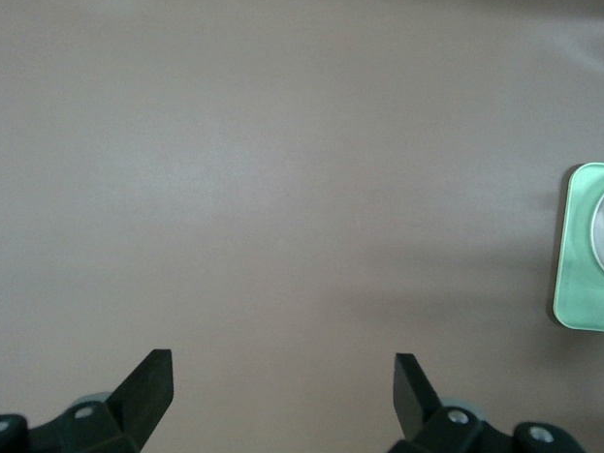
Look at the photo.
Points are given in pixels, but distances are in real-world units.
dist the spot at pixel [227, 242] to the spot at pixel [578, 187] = 56.8 cm.
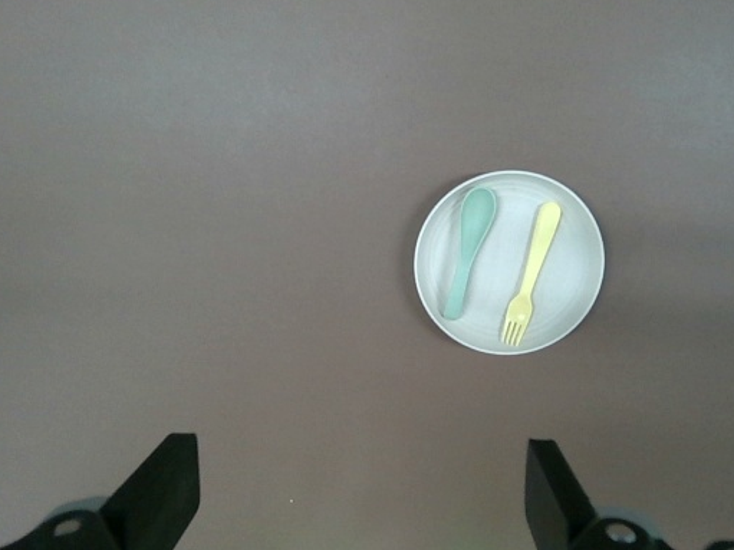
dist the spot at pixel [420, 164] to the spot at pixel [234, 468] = 42.4 cm.
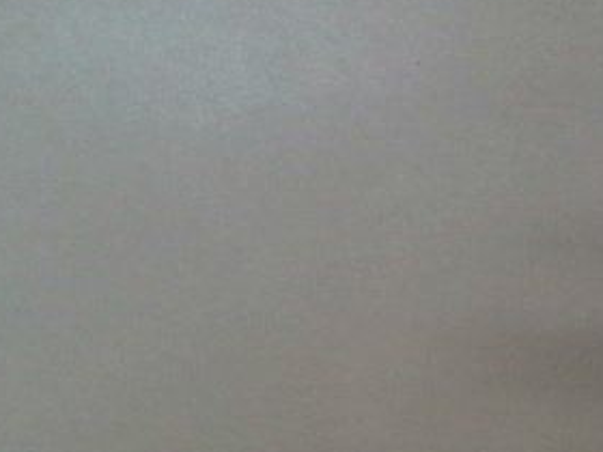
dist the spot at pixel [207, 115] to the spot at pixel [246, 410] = 21.7 cm.
